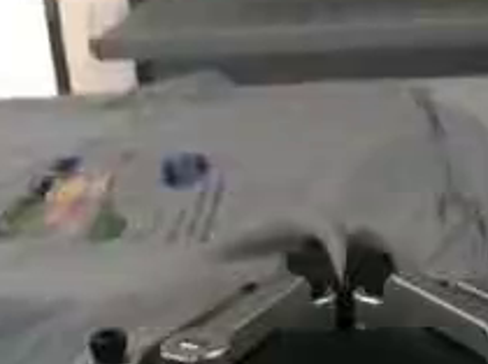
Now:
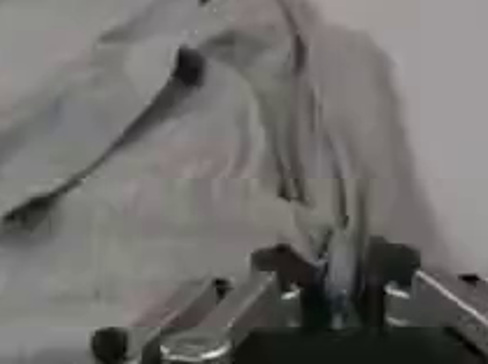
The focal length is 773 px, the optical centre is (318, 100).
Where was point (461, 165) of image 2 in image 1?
out of view
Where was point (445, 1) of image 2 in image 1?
out of view
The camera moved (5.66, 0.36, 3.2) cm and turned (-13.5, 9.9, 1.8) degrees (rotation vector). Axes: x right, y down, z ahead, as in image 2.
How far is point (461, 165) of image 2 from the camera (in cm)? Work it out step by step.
Match in image 1: out of view, so can't triangulate
Depth by eye ≈ 30.6 cm
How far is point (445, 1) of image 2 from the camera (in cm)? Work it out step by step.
Match in image 1: out of view, so can't triangulate
Depth by eye ≈ 44.3 cm
